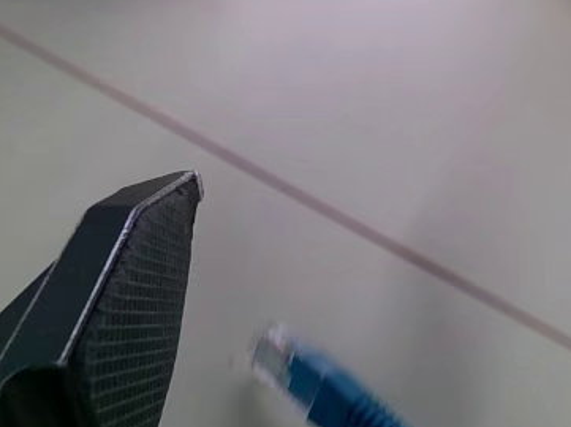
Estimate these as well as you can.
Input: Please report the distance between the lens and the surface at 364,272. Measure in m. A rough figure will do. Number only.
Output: 0.16
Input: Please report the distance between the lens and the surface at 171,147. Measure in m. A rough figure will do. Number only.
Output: 0.18
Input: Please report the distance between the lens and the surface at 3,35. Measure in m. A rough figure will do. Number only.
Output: 0.19
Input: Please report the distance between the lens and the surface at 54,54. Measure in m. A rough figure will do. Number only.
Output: 0.19
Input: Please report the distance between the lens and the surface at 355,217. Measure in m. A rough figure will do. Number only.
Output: 0.17
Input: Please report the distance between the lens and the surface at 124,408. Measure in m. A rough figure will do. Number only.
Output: 0.07
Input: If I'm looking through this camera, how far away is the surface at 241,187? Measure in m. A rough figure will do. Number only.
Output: 0.17
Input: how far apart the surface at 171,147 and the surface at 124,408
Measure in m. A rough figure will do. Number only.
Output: 0.12
